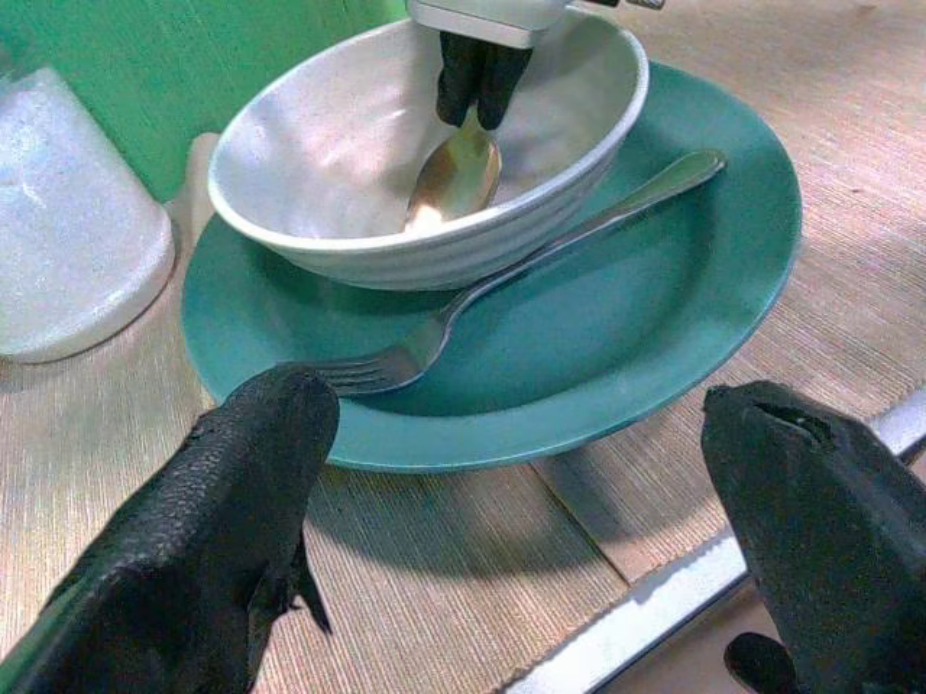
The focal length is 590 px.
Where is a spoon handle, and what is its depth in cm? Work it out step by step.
Location: (696, 166)
Edge pixels: (452, 301), (722, 153)
Size in pixels = sqrt((722 - 452)**2 + (301 - 153)**2) = 308 px
Physical size ~ 10.9 cm
Depth = focal length * physical size / size in pixels = 590 * 10.9 / 308 = 20.9 cm
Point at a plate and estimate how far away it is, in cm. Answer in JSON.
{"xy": [586, 346], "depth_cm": 18.6}
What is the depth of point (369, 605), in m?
0.156
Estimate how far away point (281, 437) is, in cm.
7.6
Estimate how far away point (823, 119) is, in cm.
24.2
